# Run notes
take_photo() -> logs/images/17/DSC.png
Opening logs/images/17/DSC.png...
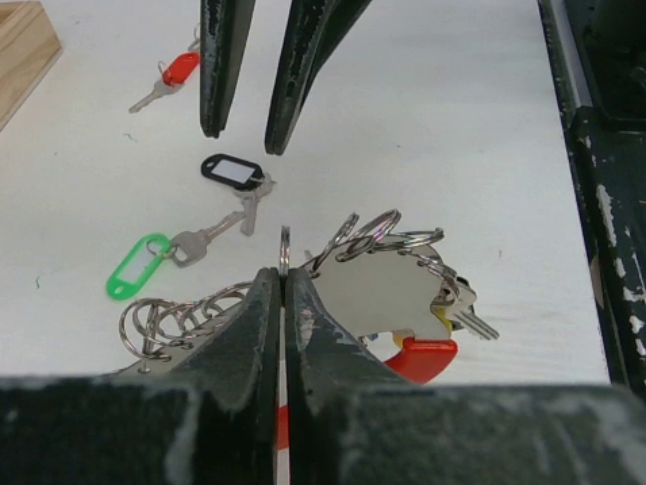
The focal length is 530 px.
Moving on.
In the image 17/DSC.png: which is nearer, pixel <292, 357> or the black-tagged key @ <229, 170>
pixel <292, 357>
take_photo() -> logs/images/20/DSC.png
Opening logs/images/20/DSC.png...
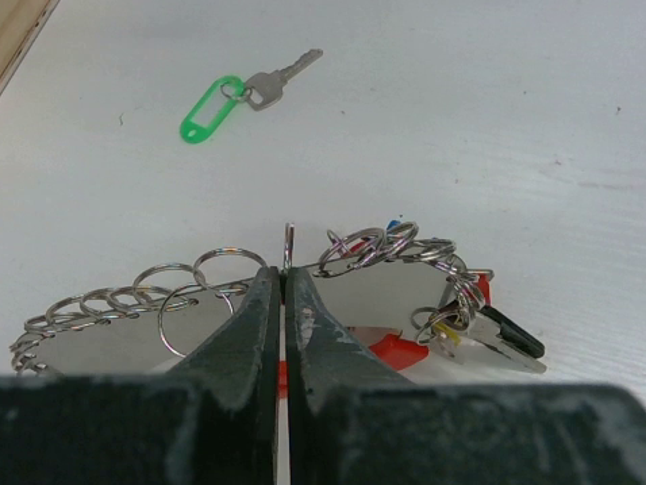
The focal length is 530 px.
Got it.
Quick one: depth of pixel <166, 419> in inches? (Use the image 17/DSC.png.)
1.3 inches
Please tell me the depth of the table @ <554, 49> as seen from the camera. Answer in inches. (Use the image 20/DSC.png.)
10.5 inches
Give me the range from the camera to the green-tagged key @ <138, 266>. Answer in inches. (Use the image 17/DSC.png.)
12.0 inches
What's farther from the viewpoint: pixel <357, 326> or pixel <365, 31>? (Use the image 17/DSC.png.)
pixel <365, 31>
